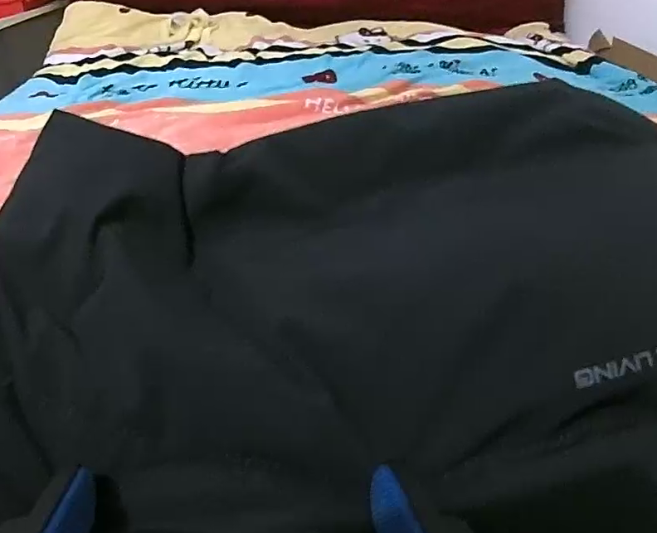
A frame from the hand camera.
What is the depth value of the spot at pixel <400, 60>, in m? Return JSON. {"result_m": 0.95}
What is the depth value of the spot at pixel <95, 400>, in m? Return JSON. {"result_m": 0.13}
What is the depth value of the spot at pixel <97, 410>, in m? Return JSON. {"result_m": 0.12}
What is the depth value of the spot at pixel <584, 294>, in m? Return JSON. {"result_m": 0.14}
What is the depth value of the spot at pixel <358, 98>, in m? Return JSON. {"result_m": 0.74}
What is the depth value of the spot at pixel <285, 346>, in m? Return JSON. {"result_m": 0.14}
